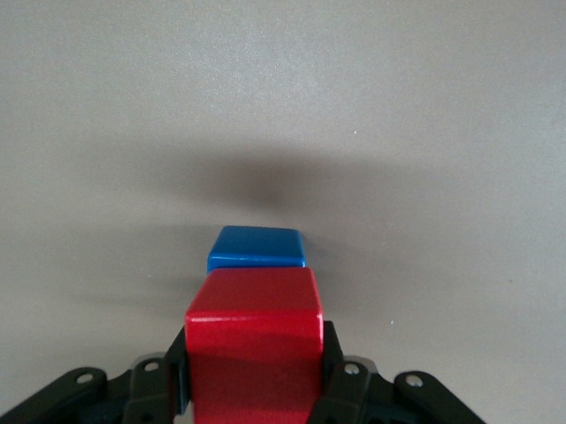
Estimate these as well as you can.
Input: At what distance from the camera does the spot at pixel (521, 128) appear?
(A) 20 centimetres
(B) 33 centimetres
(C) 55 centimetres
Output: (A)
Input: What is the distance between the spot at pixel (216, 145) and the spot at pixel (348, 87), measured point to point?
(A) 8 centimetres
(B) 2 centimetres
(C) 4 centimetres
(D) 1 centimetre
Output: (A)
Input: distance camera the spot at pixel (390, 315)
(A) 8 centimetres
(B) 24 centimetres
(C) 16 centimetres
(D) 11 centimetres
Output: (B)
Input: For my depth test, please say which of the spot at pixel (276, 265) and the spot at pixel (216, 145) is the farther object.
(A) the spot at pixel (276, 265)
(B) the spot at pixel (216, 145)
Output: (B)
Input: How far apart are the spot at pixel (285, 15) and the spot at pixel (521, 128) in real space, point to point?
(A) 15 centimetres
(B) 40 centimetres
(C) 10 centimetres
(D) 25 centimetres
Output: (A)
Input: Find the real distance, not the image one, between the spot at pixel (390, 315) and the spot at pixel (276, 265).
(A) 11 centimetres
(B) 7 centimetres
Output: (A)
Input: Tell me how far into the scene the spot at pixel (513, 215) sits, measured from the camera.
(A) 22 centimetres
(B) 47 centimetres
Output: (A)
